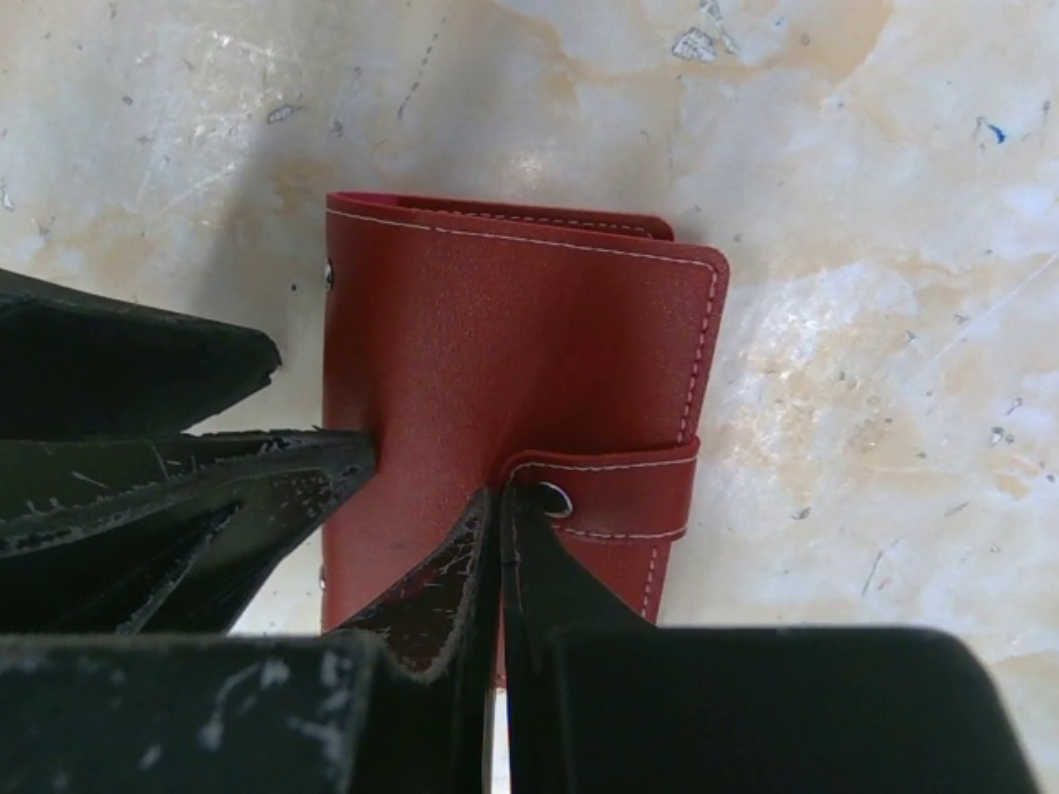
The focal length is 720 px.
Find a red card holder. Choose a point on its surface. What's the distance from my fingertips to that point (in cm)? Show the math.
Where the fingertips would meet: at (505, 500), depth ~ 14.9 cm
Red card holder: at (522, 318), depth ~ 13.7 cm
Forward = object depth - fingertip depth = 13.7 - 14.9 = -1.2 cm
Right of the fingertips ~ 0.3 cm
Down from the fingertips ~ -3.6 cm
Total distance = sqrt(forward**2 + right**2 + down**2) = sqrt((-1.2)**2 + 0.3**2 + (-3.6)**2) = 3.8 cm
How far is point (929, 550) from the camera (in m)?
0.159
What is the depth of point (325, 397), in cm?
15.9
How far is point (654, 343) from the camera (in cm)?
13.8
